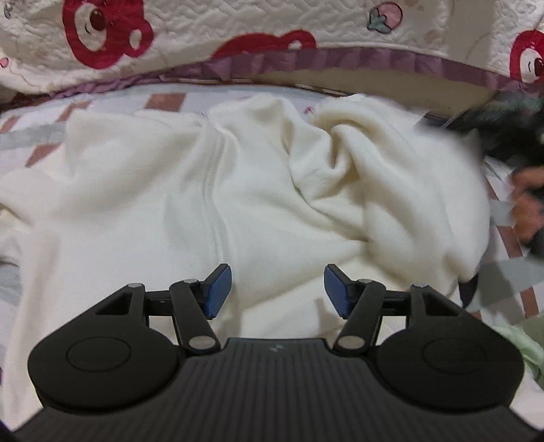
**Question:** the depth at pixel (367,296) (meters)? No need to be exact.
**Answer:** 0.09 m

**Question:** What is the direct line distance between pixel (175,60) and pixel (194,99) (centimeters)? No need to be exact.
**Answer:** 9 cm

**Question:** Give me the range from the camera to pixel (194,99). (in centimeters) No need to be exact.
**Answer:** 42 cm

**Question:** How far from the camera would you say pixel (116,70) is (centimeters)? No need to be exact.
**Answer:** 39 cm

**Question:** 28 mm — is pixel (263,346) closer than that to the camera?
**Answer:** nope

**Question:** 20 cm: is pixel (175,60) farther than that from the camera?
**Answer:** yep

